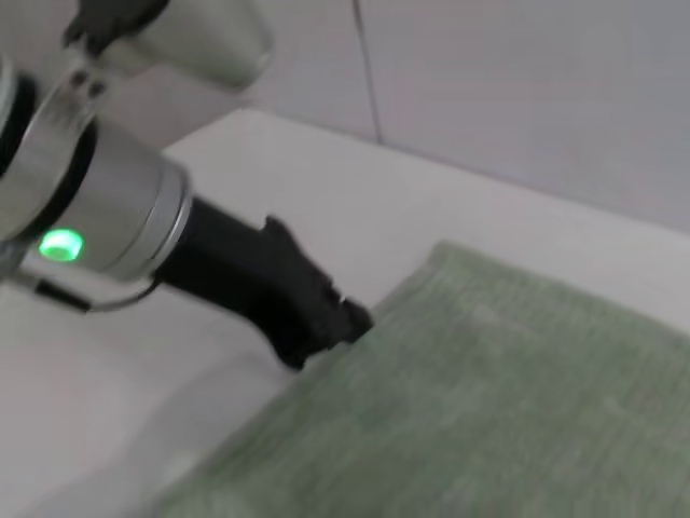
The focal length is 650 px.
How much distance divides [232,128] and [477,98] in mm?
305

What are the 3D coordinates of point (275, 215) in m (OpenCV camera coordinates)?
(-0.068, -0.040, 0.574)

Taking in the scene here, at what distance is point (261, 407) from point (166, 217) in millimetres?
171

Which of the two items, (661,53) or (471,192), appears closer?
(661,53)

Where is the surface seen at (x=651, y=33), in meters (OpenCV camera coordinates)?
(0.183, -0.139, 0.403)

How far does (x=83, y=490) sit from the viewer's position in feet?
1.23

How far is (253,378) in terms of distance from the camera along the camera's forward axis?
423mm

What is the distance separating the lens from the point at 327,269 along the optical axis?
50.2 centimetres

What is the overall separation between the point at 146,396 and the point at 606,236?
0.34 meters

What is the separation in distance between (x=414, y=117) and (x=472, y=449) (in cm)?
33.3

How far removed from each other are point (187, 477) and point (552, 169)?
1.159 ft

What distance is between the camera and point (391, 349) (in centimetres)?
42.3

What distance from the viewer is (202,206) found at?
0.971 ft

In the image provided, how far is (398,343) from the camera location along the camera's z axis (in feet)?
1.40

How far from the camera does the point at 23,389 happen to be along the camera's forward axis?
1.474 feet

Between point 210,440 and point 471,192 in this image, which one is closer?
point 210,440

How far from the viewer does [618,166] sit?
479mm

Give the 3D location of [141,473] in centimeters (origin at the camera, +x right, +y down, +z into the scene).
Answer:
(-12.1, 12.2, 37.8)

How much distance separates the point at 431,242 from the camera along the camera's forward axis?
0.51 m

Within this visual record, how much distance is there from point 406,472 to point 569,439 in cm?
8.9

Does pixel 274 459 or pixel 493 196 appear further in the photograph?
pixel 493 196
